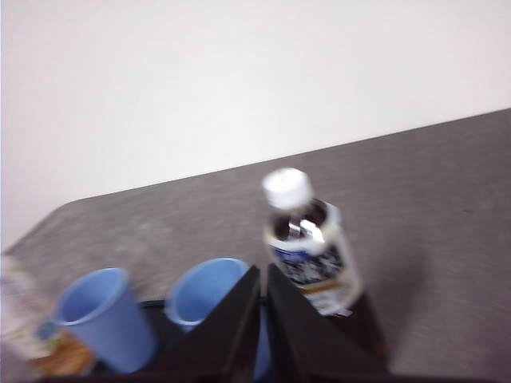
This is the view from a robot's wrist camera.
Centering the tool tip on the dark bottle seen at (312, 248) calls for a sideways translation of 0.03 meters to the right.
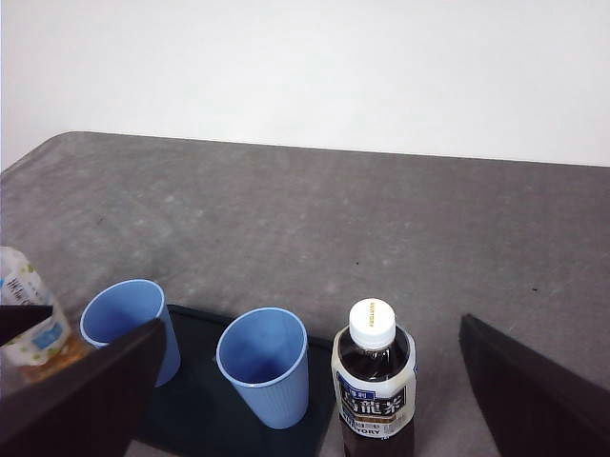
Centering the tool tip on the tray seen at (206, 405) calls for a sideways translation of 0.11 meters to the left.
